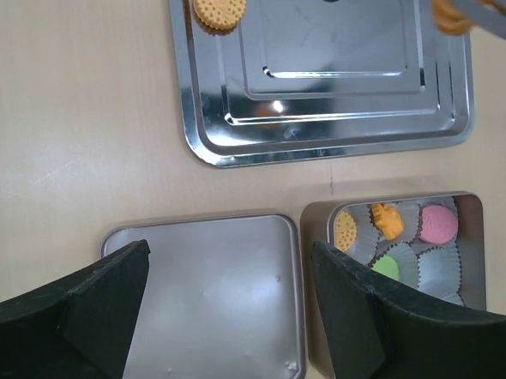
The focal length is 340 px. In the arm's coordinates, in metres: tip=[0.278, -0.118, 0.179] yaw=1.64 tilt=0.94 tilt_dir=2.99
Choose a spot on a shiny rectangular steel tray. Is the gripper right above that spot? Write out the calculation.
Shiny rectangular steel tray: at (313, 79)
Spot straight below the gripper: (183, 231)
Gap right in the picture ≈ 0.133 m
Gap up in the picture ≈ 0.155 m
Picture right, in the arm's axes = (cos(yaw), sin(yaw)) = (cos(1.64), sin(1.64)) = (-0.069, 0.998)
Picture up, in the arm's axes = (-sin(yaw), cos(yaw)) = (-0.998, -0.069)
Move = gap right · picture right + gap up · picture up = 0.133 · (-0.069, 0.998) + 0.155 · (-0.998, -0.069) = (-0.164, 0.122) m
New position = tip + move = (0.278, -0.118) + (-0.164, 0.122) = (0.114, 0.004) m
Distance to move = √((-0.164)² + 0.122²) = 0.204 m
Lined up (within 0.02 m)? 0.204 ≥ 0.02, so no
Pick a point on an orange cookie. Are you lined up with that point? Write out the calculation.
Orange cookie: at (221, 15)
Spot straight below the gripper: (183, 231)
Gap right in the picture ≈ 0.032 m
Gap up in the picture ≈ 0.195 m
Picture right, in the arm's axes = (cos(yaw), sin(yaw)) = (cos(1.64), sin(1.64)) = (-0.069, 0.998)
Picture up, in the arm's axes = (-sin(yaw), cos(yaw)) = (-0.998, -0.069)
Move = gap right · picture right + gap up · picture up = 0.032 · (-0.069, 0.998) + 0.195 · (-0.998, -0.069) = (-0.197, 0.018) m
New position = tip + move = (0.278, -0.118) + (-0.197, 0.018) = (0.081, -0.100) m
Distance to move = √((-0.197)² + 0.018²) = 0.198 m
Lined up (within 0.02 m)? 0.198 ≥ 0.02, so no
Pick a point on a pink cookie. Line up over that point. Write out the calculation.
Pink cookie: at (439, 222)
Spot straight below the gripper: (183, 231)
Gap right in the picture ≈ 0.277 m
Gap up in the picture ≈ 0.006 m
Picture right, in the arm's axes = (cos(yaw), sin(yaw)) = (cos(1.64), sin(1.64)) = (-0.069, 0.998)
Picture up, in the arm's axes = (-sin(yaw), cos(yaw)) = (-0.998, -0.069)
Move = gap right · picture right + gap up · picture up = 0.277 · (-0.069, 0.998) + 0.006 · (-0.998, -0.069) = (-0.025, 0.276) m
New position = tip + move = (0.278, -0.118) + (-0.025, 0.276) = (0.253, 0.158) m
Distance to move = √((-0.025)² + 0.276²) = 0.277 m
Lined up before moving (within 0.02 m)? 0.277 ≥ 0.02, so no
